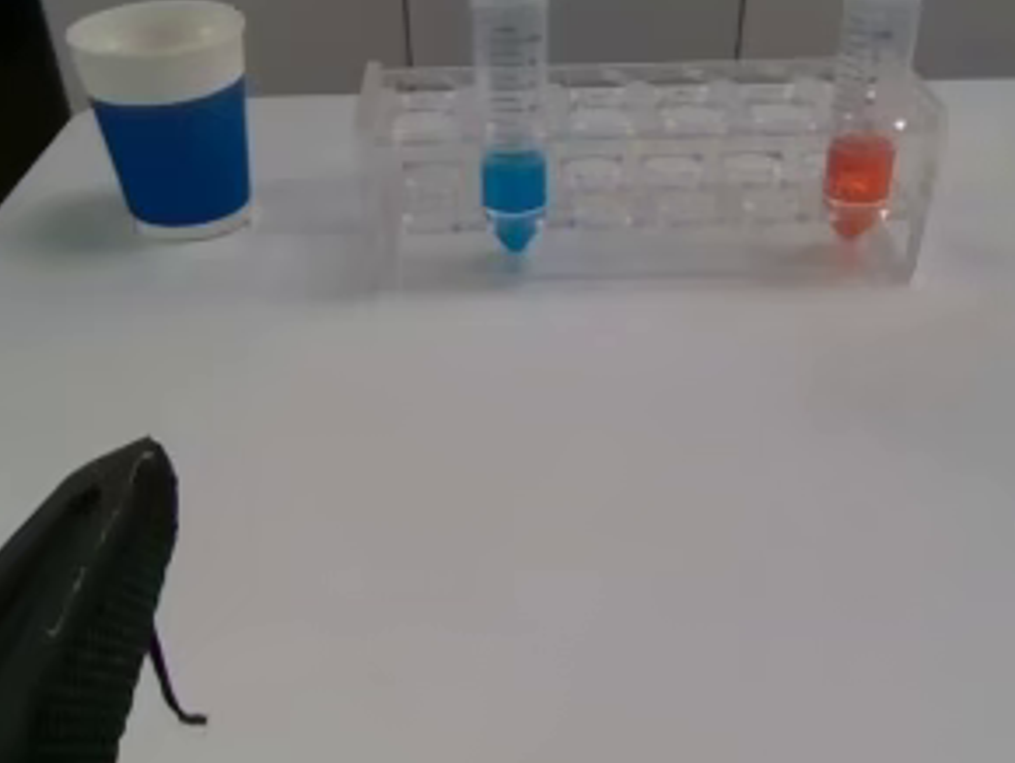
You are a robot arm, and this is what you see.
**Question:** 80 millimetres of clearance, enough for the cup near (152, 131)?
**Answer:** yes

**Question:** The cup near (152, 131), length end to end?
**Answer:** around 107 millimetres

